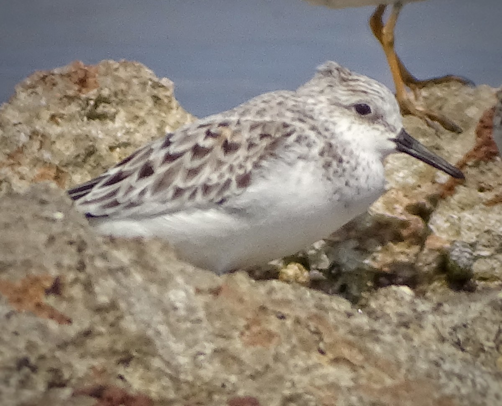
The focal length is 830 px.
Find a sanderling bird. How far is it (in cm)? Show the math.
Position in the image: (258, 173)
Edge pixels: (93, 224), (403, 130)
Size in pixels = √((403 - 93)² + (224 - 130)²) = 324 px
Actual size ≈ 10.5 cm
Depth = focal length × actual size / size in pixels = 830 × 10.5 / 324 = 26.9 cm
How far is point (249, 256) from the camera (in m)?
0.272
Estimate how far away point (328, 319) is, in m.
0.238
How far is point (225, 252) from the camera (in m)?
0.266
